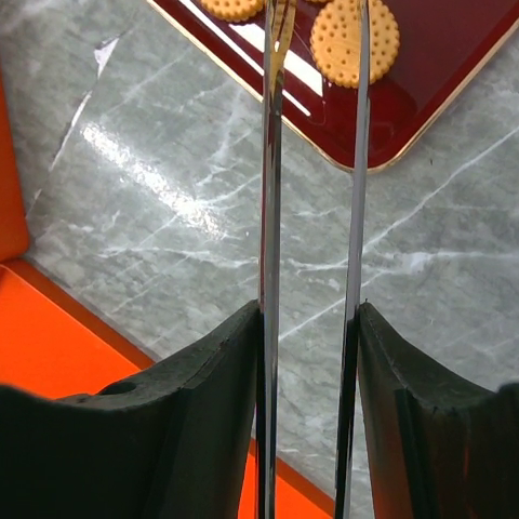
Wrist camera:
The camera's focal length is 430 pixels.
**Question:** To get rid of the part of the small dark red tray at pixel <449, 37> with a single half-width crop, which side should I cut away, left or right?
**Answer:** Right

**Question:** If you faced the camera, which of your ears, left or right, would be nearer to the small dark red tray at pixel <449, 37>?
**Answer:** Left

